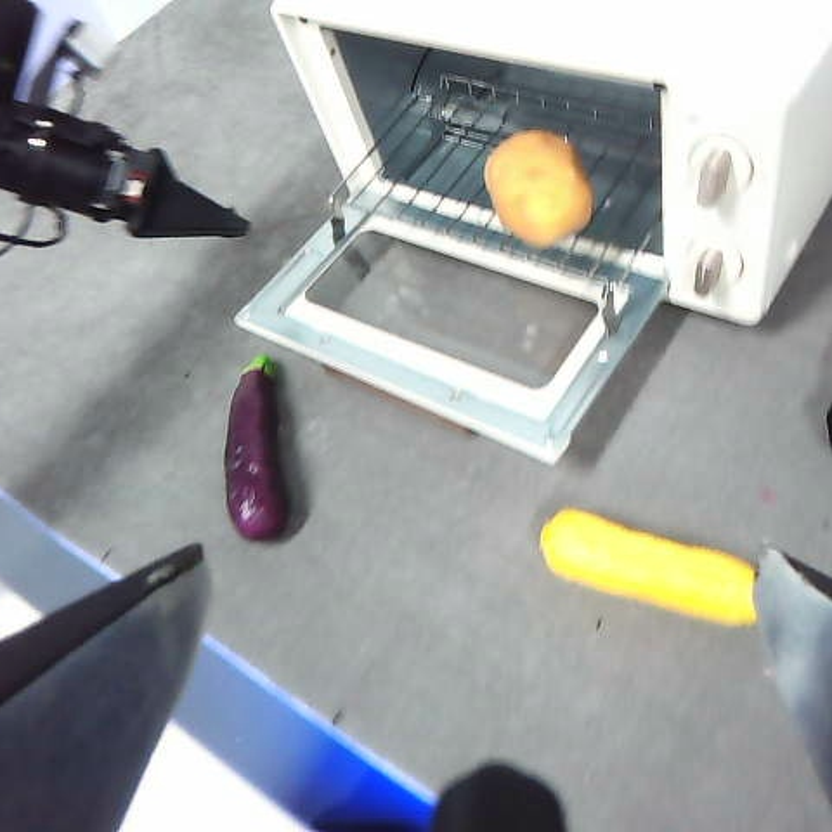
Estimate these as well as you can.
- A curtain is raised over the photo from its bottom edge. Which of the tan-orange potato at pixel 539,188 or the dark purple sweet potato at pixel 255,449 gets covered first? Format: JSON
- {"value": "the dark purple sweet potato"}
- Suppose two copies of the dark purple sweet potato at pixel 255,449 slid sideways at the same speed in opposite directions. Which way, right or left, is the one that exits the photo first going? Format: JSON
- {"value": "left"}
